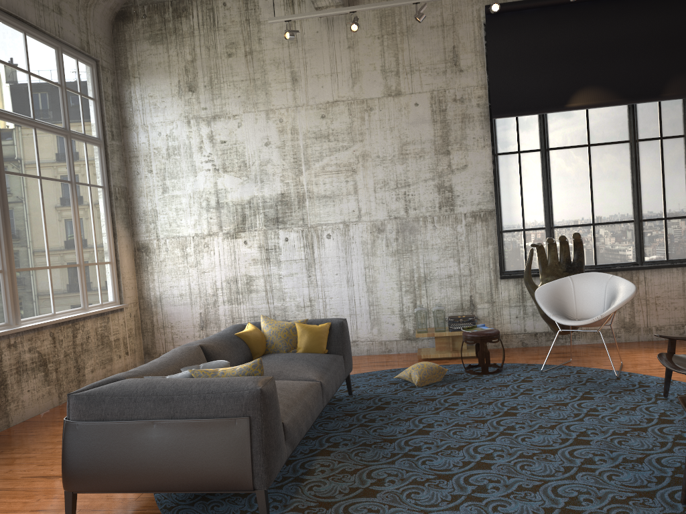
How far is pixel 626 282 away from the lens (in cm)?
628

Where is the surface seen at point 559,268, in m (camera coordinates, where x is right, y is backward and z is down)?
(2.70, -7.40, -0.10)

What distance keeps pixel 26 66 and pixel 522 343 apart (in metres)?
6.93

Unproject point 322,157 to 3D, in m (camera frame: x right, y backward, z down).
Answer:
(-0.28, -8.19, -1.64)

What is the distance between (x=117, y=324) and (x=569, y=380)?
5.79m

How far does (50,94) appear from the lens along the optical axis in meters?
7.12

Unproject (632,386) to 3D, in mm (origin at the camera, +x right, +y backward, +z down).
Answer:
(2756, -5647, 1051)

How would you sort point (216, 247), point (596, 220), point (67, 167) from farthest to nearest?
1. point (216, 247)
2. point (596, 220)
3. point (67, 167)

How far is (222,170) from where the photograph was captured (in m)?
8.41

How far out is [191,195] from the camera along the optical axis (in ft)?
27.9

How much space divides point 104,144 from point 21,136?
1699 millimetres

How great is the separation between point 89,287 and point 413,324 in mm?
4297

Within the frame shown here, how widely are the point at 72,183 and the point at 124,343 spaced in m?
2.29

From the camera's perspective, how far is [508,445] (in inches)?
171

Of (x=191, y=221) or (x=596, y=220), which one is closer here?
(x=596, y=220)

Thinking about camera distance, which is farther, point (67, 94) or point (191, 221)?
point (191, 221)

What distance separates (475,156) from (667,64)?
102 inches

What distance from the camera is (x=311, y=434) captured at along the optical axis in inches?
196

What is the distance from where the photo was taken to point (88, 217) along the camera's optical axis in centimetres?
772

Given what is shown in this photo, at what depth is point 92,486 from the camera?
3.44 metres

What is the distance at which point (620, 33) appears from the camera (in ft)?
24.7

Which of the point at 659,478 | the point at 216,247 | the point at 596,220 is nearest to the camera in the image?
the point at 659,478

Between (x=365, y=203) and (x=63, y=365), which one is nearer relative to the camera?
(x=63, y=365)
